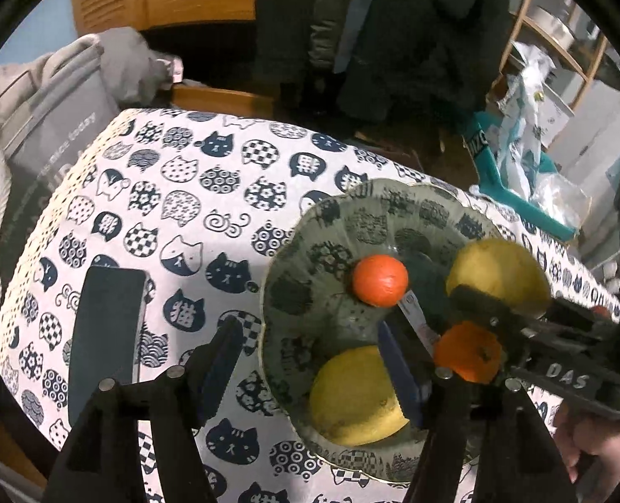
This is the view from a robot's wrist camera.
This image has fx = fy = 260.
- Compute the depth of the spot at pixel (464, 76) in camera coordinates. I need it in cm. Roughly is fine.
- Roughly 33 cm.
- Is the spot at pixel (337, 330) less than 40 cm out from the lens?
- yep
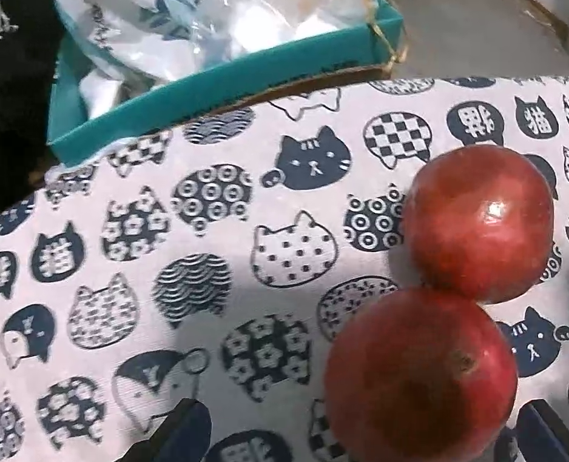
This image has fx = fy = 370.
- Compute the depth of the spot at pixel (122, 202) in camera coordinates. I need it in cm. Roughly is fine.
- Roughly 19 cm.
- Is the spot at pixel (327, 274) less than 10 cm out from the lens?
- nope
